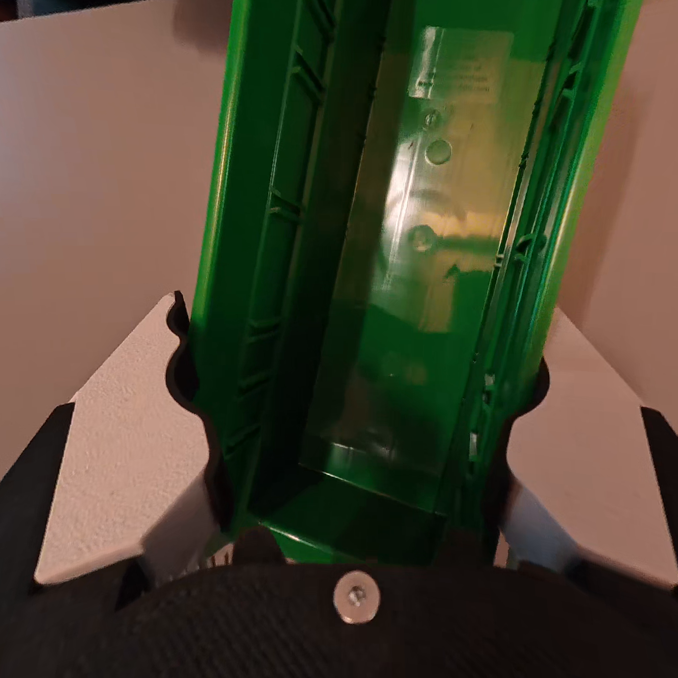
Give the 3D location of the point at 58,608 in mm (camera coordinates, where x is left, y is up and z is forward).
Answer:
(36, -35, 56)

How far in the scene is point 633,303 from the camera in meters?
0.250

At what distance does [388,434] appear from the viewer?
0.202m

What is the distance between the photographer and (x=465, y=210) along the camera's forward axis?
6.80 inches

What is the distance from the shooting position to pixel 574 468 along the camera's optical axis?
0.069 metres

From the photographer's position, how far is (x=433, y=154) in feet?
0.571

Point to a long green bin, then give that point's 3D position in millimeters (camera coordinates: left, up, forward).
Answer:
(437,153), at (-45, 85, 174)

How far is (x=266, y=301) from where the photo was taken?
0.154 metres

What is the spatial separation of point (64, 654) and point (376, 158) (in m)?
0.187

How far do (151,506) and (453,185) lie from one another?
16.5 cm

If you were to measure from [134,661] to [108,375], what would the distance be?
0.060 metres

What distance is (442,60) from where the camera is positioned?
168 millimetres

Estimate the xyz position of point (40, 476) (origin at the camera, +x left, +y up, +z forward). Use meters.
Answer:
(0.050, -0.023, 0.072)

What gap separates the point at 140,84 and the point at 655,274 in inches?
16.88

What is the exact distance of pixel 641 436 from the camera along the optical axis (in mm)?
74
